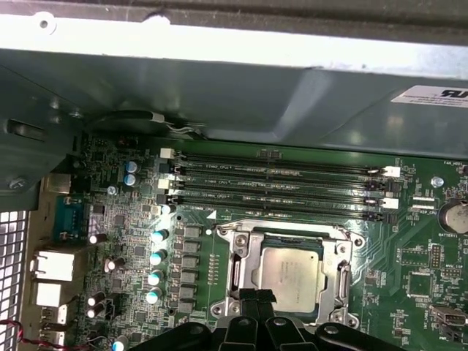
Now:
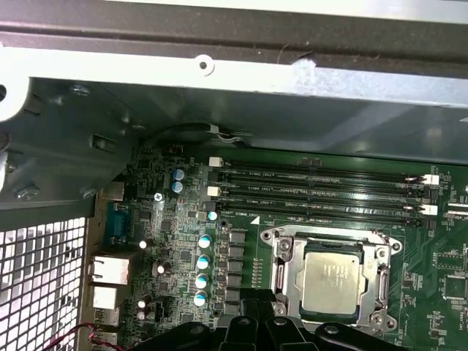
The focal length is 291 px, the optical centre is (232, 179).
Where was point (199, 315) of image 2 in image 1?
[154, 313]
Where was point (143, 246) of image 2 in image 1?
[94, 241]
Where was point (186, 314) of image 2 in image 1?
[140, 312]
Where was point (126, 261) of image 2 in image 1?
[72, 256]
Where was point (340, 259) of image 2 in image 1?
[298, 255]
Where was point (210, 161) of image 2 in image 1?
[162, 152]
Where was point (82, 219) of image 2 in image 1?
[23, 212]
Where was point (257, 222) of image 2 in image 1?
[214, 217]
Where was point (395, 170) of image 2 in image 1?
[357, 162]
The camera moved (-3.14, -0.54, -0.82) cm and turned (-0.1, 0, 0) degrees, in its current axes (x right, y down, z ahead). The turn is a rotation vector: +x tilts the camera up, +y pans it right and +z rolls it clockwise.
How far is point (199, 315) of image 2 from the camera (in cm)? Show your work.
Match in image 1: (154, 313)
Lens distortion: small
Without the rotation = (154, 313) rotated by (0.1, 0, 0) degrees = (154, 312)
Disparity in x = 154 - 199 = -45 px
Pixels from centre = 154 - 232 = -78 px
Depth = (focal length · move right - pixels from centre · move ahead) / disparity = (291 · (-3.14) - (-78) · (-0.82)) / (-45) = (-913.74 - 63.96) / (-45) = -977.7 / (-45) = 21.7 cm
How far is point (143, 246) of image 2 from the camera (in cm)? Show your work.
Match in image 1: (94, 241)
Lens distortion: small
Without the rotation = (94, 241) rotated by (0.1, 0, 0) degrees = (94, 240)
Disparity in x = 94 - 143 = -49 px
Pixels from centre = 94 - 232 = -138 px
Depth = (focal length · move right - pixels from centre · move ahead) / disparity = (291 · (-3.14) - (-138) · (-0.82)) / (-49) = (-913.74 - 113.16) / (-49) = -1026.9 / (-49) = 21.0 cm
